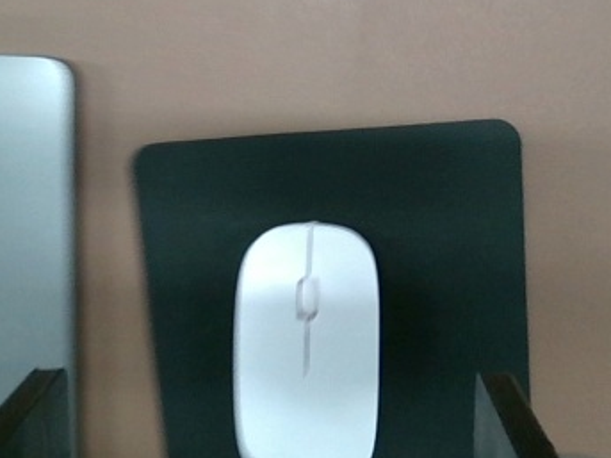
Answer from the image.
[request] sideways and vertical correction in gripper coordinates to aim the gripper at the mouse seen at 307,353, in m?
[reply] 0.006 m right; 0.039 m down
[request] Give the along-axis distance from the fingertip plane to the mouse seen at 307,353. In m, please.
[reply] Approximately 0.110 m
